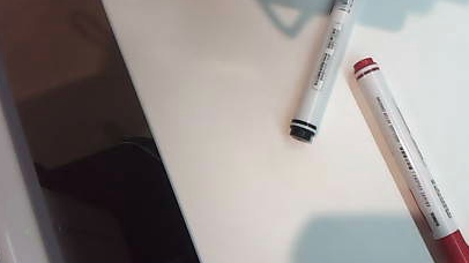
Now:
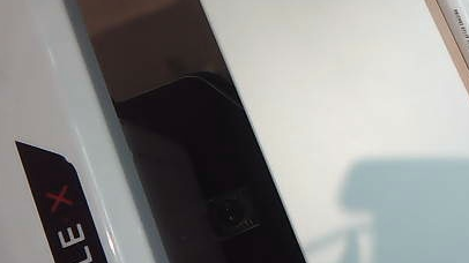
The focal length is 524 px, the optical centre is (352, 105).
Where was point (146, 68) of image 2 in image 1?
[79, 134]
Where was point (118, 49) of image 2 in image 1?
[50, 113]
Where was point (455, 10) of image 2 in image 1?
[377, 98]
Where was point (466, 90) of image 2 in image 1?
[389, 171]
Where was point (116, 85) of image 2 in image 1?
[45, 152]
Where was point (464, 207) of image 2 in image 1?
out of view
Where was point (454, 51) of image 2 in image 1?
[378, 134]
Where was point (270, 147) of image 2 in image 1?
[199, 229]
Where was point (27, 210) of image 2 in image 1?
out of view
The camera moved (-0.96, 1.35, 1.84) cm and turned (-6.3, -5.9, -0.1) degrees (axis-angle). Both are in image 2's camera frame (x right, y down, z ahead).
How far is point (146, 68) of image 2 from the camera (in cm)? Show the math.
In image 1: (79, 134)
Lens distortion: small
With the camera's turn undone = (79, 134) rotated by (6.3, 5.9, 0.1) degrees = (144, 76)
Parallax in y = 76 − 68 = 8 px, too small to triangulate
Estimated depth ≈ 115.6 cm
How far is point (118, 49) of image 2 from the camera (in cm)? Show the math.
In image 1: (50, 113)
Lens distortion: small
With the camera's turn undone = (50, 113) rotated by (6.3, 5.9, 0.1) degrees = (117, 56)
Parallax in y = 56 − 49 = 7 px, too small to triangulate
Estimated depth ≈ 116.4 cm
